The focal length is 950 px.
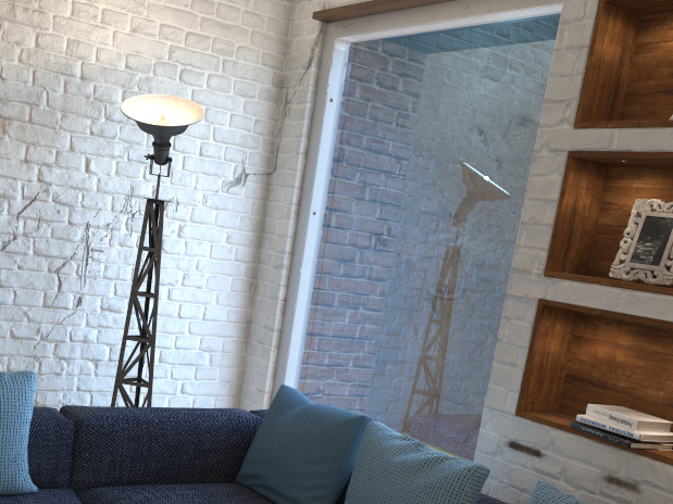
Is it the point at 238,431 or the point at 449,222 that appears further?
the point at 449,222

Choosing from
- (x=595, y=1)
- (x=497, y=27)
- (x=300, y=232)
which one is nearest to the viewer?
(x=595, y=1)

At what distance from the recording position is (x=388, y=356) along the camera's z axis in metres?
3.95

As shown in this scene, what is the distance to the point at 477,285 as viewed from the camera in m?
3.60

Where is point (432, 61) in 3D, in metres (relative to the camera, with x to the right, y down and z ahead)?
(0.37, -0.73, 3.98)

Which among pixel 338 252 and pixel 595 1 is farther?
pixel 338 252

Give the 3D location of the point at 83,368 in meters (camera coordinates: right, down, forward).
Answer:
(-1.14, 0.51, 4.18)

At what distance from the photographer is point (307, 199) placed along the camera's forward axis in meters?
4.45

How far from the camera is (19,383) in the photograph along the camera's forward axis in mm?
2903

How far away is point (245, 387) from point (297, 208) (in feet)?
2.98

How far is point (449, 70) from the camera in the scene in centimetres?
388

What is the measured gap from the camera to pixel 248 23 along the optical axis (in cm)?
454

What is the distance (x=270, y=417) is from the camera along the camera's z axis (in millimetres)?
3424

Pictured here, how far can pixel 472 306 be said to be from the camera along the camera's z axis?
3605 millimetres

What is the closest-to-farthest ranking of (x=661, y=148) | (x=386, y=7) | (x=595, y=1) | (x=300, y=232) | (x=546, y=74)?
1. (x=661, y=148)
2. (x=595, y=1)
3. (x=546, y=74)
4. (x=386, y=7)
5. (x=300, y=232)

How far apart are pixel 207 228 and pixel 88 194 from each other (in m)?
0.60

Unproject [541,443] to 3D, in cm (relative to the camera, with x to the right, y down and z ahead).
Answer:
(63, 59, 290)

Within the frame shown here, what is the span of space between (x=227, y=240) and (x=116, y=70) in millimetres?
906

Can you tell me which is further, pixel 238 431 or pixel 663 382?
pixel 238 431

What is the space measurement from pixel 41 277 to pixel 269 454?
1417 mm

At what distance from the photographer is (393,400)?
12.8ft

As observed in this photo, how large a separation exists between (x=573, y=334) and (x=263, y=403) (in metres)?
1.85

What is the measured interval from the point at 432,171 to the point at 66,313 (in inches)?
65.8
